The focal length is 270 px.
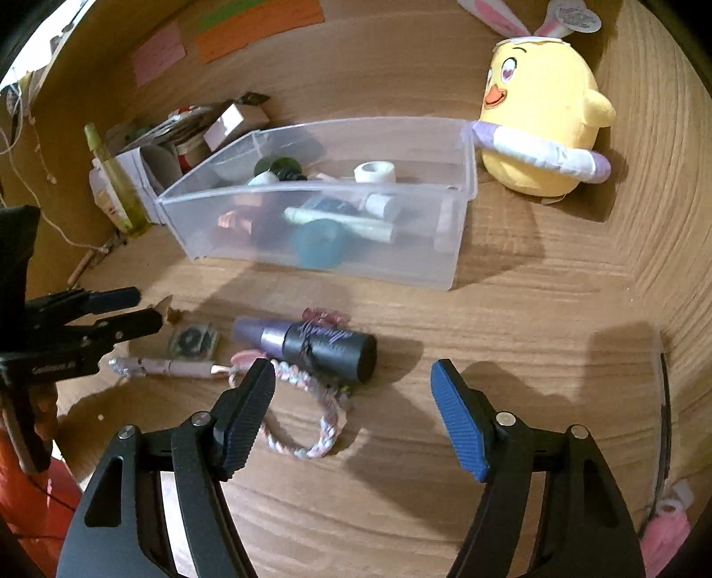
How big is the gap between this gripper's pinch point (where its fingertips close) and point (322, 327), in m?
0.028

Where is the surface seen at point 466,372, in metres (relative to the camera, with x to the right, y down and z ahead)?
(0.062, 0.041, 0.134)

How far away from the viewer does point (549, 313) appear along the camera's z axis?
0.474 ft

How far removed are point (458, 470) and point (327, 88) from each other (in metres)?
0.427

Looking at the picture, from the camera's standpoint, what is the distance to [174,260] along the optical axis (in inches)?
10.42

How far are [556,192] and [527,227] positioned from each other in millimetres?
54

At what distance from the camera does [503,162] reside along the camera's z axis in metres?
0.198

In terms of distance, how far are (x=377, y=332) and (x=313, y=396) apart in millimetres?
53

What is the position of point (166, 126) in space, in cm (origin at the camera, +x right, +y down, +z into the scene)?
(-25.2, -23.0, 25.8)

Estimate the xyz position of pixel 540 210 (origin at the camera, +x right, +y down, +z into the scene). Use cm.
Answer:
(18.9, -8.5, 21.7)

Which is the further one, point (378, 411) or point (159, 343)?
point (159, 343)

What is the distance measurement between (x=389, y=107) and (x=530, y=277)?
0.290 metres

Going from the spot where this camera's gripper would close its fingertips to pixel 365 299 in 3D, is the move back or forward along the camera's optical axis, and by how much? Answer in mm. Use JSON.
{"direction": "forward", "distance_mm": 52}

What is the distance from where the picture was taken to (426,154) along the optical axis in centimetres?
24.9

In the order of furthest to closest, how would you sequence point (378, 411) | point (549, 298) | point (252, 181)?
1. point (252, 181)
2. point (549, 298)
3. point (378, 411)

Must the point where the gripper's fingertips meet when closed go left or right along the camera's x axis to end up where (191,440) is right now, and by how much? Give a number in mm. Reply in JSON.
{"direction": "left", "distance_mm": 46}

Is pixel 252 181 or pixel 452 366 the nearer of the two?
pixel 452 366

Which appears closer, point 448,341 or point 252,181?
point 448,341

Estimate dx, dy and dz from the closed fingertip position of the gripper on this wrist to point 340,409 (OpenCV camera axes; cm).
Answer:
(-0.7, 2.2, 0.4)

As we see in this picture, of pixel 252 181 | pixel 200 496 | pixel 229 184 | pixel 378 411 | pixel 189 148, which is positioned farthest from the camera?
pixel 189 148

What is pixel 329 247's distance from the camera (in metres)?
0.181

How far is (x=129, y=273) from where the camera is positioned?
274 mm

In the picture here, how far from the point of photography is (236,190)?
0.162 metres

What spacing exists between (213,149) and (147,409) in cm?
34.3

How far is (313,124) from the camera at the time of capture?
0.839 ft

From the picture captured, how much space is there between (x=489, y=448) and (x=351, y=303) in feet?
0.429

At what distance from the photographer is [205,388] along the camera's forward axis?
152mm
